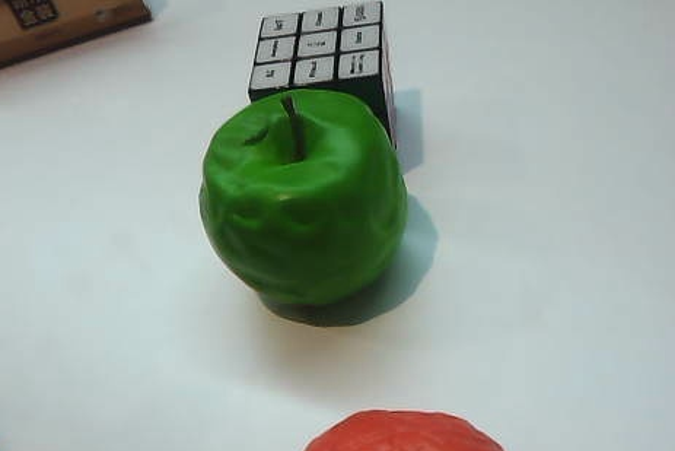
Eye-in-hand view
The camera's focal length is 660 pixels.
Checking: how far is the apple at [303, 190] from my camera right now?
Approx. 8.8 inches

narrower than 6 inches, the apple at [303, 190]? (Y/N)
Y

